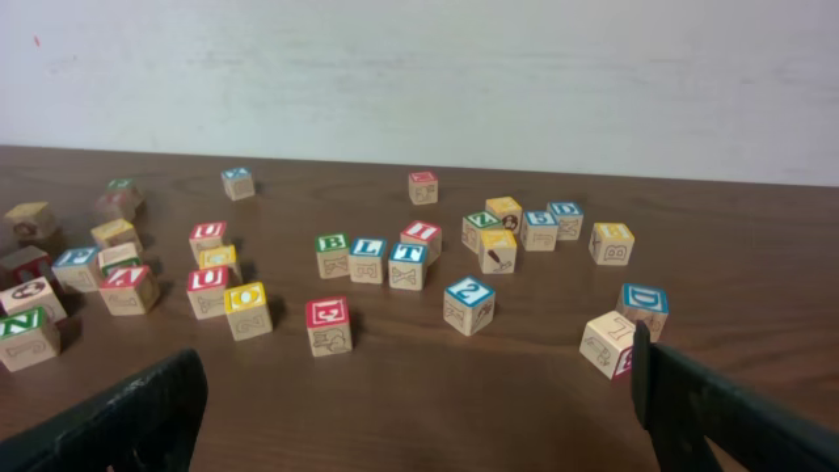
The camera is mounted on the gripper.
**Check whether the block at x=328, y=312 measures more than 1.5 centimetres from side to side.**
yes

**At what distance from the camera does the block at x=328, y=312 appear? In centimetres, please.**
31.3 centimetres

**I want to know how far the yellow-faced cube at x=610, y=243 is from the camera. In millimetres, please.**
402 millimetres

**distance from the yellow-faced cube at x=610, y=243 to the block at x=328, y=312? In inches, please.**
10.6 inches

